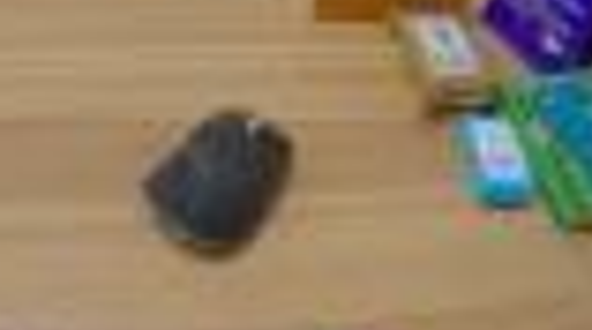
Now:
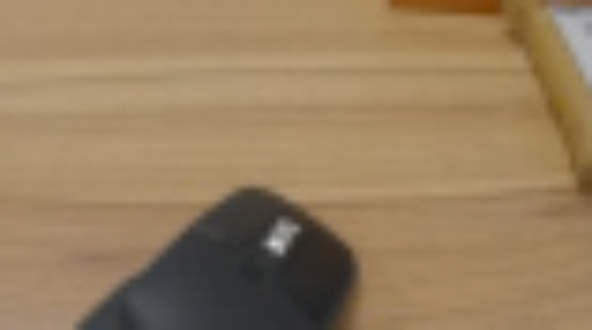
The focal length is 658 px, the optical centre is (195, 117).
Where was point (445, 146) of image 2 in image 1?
[343, 94]
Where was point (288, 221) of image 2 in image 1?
[255, 120]
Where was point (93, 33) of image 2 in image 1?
[131, 32]
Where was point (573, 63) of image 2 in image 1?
[421, 48]
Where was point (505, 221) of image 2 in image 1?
[377, 132]
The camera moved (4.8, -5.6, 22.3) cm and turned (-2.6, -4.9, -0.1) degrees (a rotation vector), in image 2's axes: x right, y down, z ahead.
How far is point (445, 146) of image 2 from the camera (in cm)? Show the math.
In image 1: (343, 94)
Lens distortion: too large to triangulate
Depth ≈ 29.3 cm
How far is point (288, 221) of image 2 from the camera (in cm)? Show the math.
In image 1: (255, 120)
Lens distortion: small
With the camera's turn undone = (255, 120) rotated by (2.6, 4.9, 0.1) degrees = (312, 90)
Parallax in y = 90 − 221 = -131 px
Pixels from centre = 90 − 117 = -27 px
Depth = (focal length × move down − pixels from centre × move ahead) / parallax = (658 × (-5.6) − (-27) × 22.3) / (-131) = (-3684.8 − (-602.1)) / (-131) = -3082.7 / (-131) = 23.5 cm
